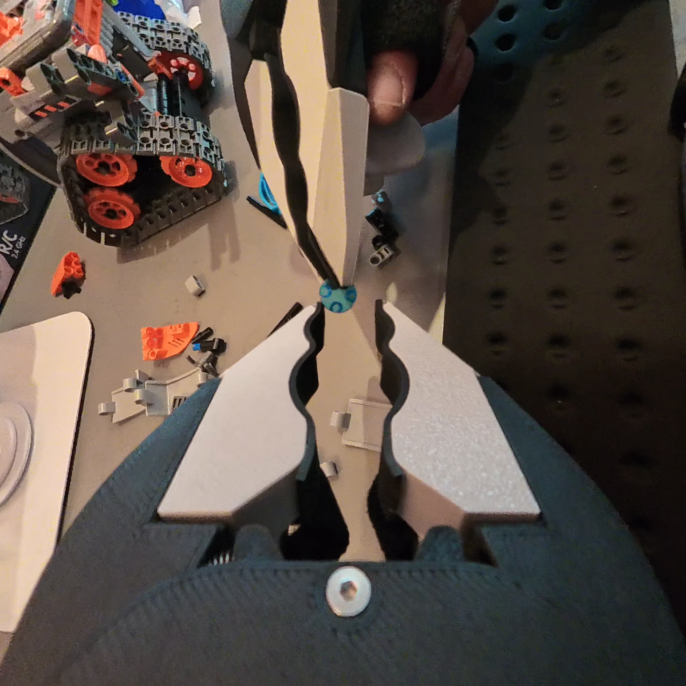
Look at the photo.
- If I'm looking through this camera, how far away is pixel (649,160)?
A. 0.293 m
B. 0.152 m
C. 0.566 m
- B
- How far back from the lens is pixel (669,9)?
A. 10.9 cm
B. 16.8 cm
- B
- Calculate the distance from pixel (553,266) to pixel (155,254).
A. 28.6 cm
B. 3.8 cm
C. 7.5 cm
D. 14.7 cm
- A
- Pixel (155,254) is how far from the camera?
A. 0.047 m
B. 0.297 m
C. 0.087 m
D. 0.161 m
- B
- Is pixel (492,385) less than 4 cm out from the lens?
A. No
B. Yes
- A
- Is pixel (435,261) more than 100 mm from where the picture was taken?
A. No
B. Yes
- B
